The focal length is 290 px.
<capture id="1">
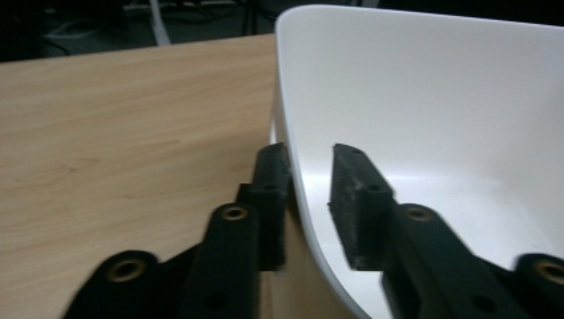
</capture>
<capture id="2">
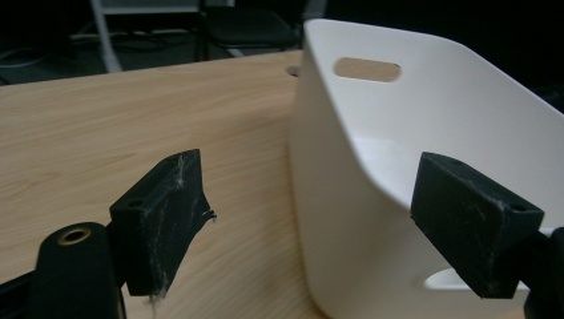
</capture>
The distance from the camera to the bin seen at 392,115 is 38.5 centimeters.
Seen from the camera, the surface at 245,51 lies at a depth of 186.7 centimeters.
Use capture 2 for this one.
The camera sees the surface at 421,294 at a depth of 16.9 centimeters.
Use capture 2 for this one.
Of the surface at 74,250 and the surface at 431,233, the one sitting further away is the surface at 431,233.
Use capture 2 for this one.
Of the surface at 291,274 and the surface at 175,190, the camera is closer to the surface at 175,190.
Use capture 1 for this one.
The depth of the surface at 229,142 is 29.3 centimeters.
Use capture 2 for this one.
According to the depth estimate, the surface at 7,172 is 27.9 centimeters from the camera.
